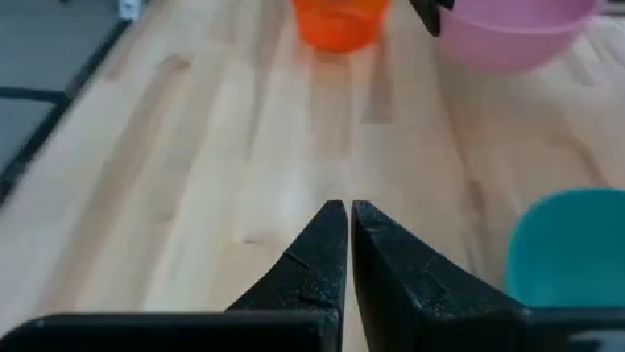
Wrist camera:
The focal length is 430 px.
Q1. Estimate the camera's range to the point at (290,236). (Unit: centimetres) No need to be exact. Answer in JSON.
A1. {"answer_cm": 32}

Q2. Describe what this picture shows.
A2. A black two-fingered gripper is over a light wooden table that has teal, pink and orange containers around its edges.

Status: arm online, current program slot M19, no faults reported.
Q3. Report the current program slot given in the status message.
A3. The current program slot is M19.

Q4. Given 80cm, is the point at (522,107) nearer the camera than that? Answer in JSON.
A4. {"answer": true}

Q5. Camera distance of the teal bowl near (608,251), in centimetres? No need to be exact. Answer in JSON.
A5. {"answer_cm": 28}

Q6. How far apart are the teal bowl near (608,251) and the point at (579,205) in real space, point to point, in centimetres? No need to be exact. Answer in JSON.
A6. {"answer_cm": 4}

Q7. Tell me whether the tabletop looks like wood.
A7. Yes, it does.

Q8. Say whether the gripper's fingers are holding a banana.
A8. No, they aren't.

